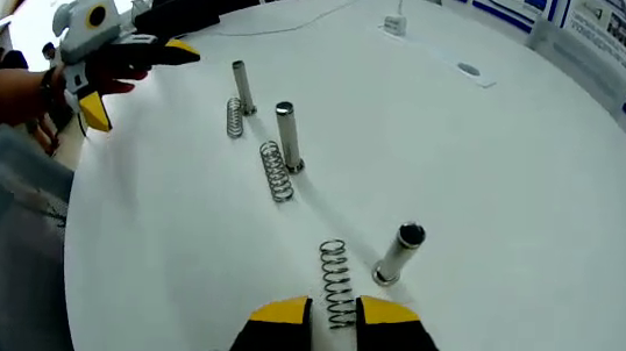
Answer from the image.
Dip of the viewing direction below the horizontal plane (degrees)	50
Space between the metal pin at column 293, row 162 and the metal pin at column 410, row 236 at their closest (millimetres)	90
